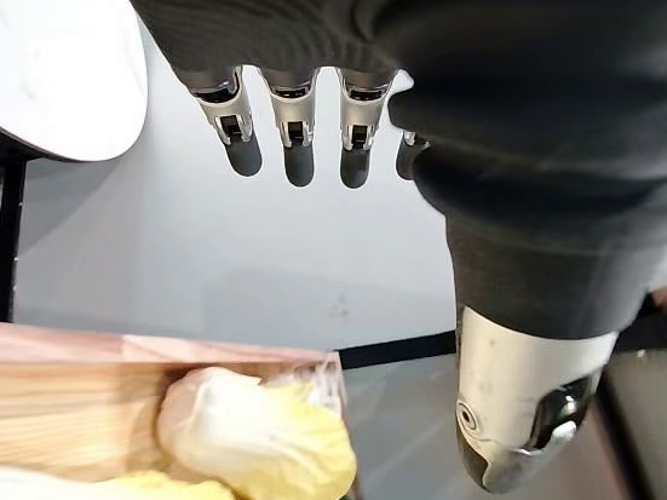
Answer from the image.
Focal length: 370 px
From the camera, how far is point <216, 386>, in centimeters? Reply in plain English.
In camera coordinates, point <216, 386> has a depth of 27.1 cm.
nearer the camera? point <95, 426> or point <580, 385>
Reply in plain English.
Comparing point <95, 426> and point <580, 385>, the smaller distance from the camera belongs to point <580, 385>.
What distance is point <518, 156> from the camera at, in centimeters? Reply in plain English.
The camera's distance to point <518, 156> comes out to 5.8 cm.
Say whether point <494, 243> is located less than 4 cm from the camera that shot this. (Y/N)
N
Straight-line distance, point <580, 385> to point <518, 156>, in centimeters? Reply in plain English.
The direct distance between point <580, 385> and point <518, 156> works out to 6.8 cm.
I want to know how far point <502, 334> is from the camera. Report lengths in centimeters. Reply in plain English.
The camera depth at point <502, 334> is 8.7 cm.
